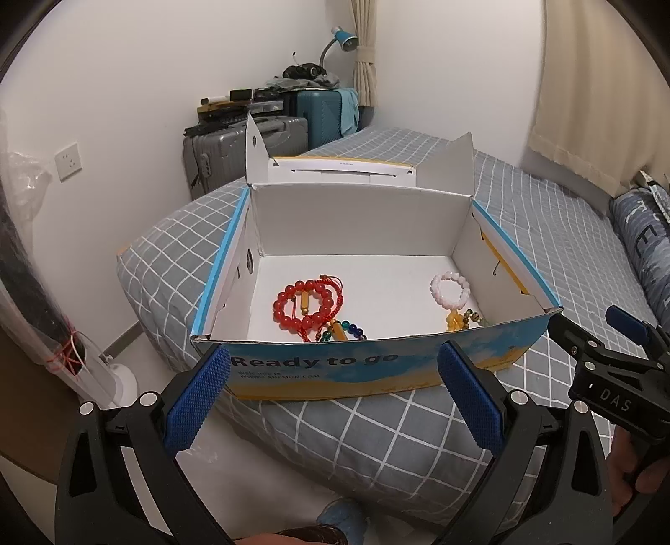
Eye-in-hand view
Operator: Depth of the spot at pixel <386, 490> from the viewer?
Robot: 0.193 m
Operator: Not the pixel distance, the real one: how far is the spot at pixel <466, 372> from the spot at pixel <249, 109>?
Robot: 1.028 m
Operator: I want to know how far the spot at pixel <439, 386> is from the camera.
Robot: 0.251 m
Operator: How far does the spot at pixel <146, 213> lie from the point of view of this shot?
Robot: 0.734 m
